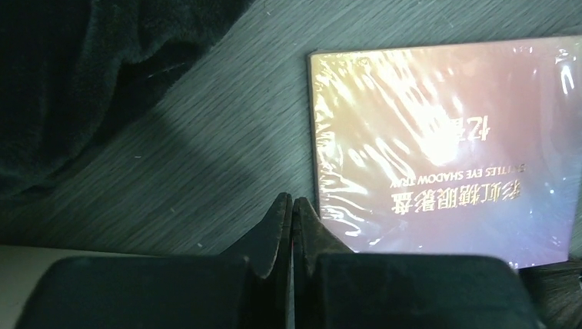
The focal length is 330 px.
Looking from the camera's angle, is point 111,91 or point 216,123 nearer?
point 111,91

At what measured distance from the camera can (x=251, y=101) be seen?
183mm

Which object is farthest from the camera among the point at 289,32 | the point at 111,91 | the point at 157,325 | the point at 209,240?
the point at 209,240

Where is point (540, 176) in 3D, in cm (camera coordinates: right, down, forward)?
(15.7, 0.8, 20.5)

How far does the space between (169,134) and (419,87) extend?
14.0 centimetres

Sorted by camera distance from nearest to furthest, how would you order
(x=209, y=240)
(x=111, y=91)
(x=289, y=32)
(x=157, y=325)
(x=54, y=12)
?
(x=157, y=325)
(x=54, y=12)
(x=111, y=91)
(x=289, y=32)
(x=209, y=240)

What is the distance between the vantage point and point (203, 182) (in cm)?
19.2

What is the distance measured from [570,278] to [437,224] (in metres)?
0.119

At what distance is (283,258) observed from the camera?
0.082 meters

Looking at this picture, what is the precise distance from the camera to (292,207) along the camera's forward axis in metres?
0.126

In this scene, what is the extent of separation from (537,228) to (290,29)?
0.203 metres

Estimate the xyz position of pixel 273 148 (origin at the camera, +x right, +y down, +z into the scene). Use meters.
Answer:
(-0.010, -0.009, 0.192)

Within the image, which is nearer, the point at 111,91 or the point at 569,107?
the point at 111,91

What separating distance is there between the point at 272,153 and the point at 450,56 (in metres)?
0.112

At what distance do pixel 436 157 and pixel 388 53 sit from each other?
0.218ft

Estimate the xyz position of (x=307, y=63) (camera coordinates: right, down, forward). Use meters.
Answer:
(0.009, -0.054, 0.177)

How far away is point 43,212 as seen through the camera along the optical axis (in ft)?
0.607

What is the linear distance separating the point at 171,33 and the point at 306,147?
92 millimetres

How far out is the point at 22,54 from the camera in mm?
99

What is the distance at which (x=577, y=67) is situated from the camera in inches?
7.34

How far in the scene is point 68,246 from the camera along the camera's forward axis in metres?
0.192

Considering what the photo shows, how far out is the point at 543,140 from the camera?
0.199 m
